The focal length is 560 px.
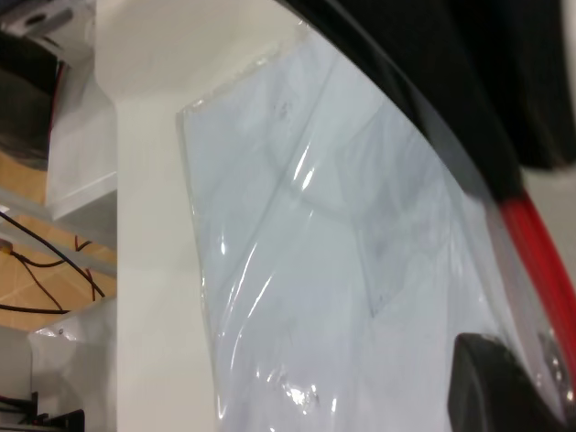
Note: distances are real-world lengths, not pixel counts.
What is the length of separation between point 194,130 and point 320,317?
0.167 metres

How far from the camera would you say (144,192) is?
381mm

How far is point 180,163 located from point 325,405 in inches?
7.46

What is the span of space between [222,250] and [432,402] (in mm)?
146

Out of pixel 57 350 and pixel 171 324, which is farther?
pixel 57 350

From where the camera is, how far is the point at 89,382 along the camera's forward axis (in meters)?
0.702

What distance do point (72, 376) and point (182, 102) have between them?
483mm

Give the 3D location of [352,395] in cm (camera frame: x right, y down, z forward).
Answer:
(2.9, 8.0, 24.9)

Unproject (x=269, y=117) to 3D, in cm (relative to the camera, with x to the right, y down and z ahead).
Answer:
(-1.1, -6.0, 33.8)

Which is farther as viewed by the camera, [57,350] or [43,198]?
[43,198]

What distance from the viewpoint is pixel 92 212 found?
974 mm

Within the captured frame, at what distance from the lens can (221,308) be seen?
30.9cm

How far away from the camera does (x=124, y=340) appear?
0.343 m

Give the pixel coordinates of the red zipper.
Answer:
[545, 261]

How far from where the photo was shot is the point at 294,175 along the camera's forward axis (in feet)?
1.017

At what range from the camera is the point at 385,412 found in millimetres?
238

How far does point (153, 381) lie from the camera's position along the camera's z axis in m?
0.320

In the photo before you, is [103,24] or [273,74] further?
[103,24]
